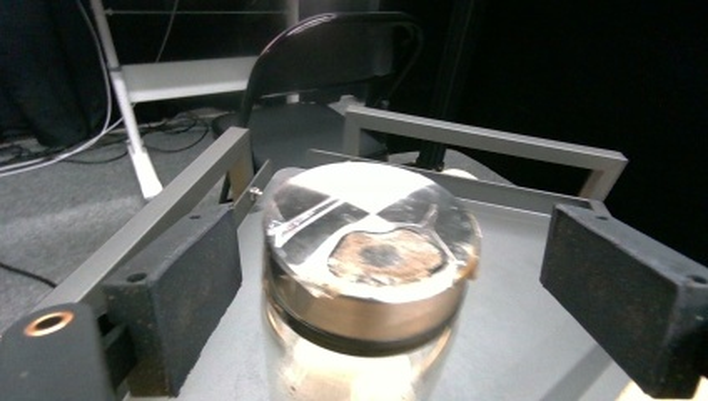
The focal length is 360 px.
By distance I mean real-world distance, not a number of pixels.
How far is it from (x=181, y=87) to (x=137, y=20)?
366 mm

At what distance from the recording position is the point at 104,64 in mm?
1694

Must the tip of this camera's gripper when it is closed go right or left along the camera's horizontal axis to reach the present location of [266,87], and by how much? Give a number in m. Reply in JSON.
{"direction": "left", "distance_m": 0.197}

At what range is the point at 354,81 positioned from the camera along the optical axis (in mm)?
927

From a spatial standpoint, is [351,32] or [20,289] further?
[20,289]

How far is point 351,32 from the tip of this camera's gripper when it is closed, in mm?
765

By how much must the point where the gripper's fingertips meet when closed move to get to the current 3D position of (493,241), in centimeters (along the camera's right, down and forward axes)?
(9.4, 2.2, 15.4)

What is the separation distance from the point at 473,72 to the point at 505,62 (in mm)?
127

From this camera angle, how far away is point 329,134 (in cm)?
117.3

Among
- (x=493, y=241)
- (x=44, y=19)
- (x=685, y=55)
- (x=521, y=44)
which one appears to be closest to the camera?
(x=493, y=241)

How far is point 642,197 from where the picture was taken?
34.11 inches

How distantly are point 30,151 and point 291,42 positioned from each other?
5.636 feet

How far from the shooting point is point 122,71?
1.60m

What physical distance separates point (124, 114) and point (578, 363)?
190.9 cm

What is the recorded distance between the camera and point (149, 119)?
2.01m

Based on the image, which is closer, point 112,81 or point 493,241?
point 493,241

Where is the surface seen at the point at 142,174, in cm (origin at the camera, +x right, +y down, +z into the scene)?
(-93.6, -11.8, 159.9)

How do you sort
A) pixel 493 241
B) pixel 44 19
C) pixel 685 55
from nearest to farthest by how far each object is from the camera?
pixel 493 241 → pixel 685 55 → pixel 44 19

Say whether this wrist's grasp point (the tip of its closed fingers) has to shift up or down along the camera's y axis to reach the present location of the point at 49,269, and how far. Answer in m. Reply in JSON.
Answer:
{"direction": "down", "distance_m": 0.225}

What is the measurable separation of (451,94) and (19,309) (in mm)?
1521

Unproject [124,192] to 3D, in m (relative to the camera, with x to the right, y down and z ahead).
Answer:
(-0.994, -0.035, 1.561)

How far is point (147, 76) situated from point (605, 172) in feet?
6.12

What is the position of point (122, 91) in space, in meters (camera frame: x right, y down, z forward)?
(-1.030, -0.491, 1.605)

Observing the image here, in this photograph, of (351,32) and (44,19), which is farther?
(44,19)

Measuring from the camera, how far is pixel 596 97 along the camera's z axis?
90.6 centimetres

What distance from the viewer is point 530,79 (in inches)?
41.27

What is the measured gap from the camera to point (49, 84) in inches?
63.81
